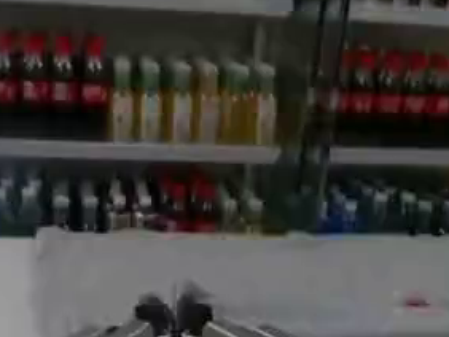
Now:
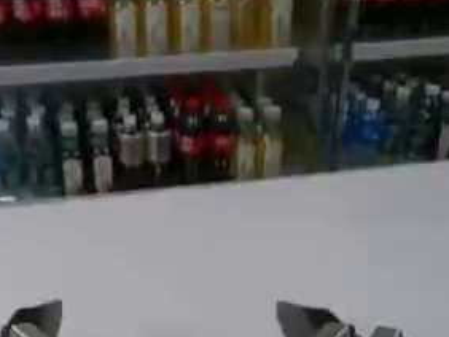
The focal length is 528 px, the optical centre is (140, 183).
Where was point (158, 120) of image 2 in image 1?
[146, 202]
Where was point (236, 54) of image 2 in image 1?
[222, 148]
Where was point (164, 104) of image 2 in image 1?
[154, 189]
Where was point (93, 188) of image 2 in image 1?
hidden
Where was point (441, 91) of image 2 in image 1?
[417, 200]
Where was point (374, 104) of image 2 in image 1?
[352, 206]
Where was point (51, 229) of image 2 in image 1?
[17, 259]
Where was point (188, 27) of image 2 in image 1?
[180, 120]
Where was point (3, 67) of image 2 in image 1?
[7, 139]
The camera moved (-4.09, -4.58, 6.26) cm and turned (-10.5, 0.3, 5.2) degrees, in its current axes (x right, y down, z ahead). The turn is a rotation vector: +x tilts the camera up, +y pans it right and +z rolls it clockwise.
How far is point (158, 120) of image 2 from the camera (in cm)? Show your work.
Match in image 1: (146, 202)
Lens distortion: small
Without the rotation = (146, 202) rotated by (10.5, -0.3, -5.2) degrees = (141, 104)
Shift in x = 141 − 158 = -17 px
Pixels from centre = 141 − 140 = 1 px
Depth = (focal length × move right − pixels from centre × move ahead) ÷ shift = (528 × (-4.09) − 1 × 6.26) ÷ (-17) = (-2159.52 − 6.26) ÷ (-17) = -2165.78 ÷ (-17) = 127.4 cm
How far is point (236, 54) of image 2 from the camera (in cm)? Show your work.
Match in image 1: (222, 148)
Lens distortion: small
Without the rotation = (222, 148) rotated by (10.5, -0.3, -5.2) degrees = (214, 41)
Shift in x = 214 − 236 = -22 px
Pixels from centre = 214 − 140 = 74 px
Depth = (focal length × move right − pixels from centre × move ahead) ÷ shift = (528 × (-4.09) − 74 × 6.26) ÷ (-22) = (-2159.52 − 463.24) ÷ (-22) = -2622.76 ÷ (-22) = 119.2 cm
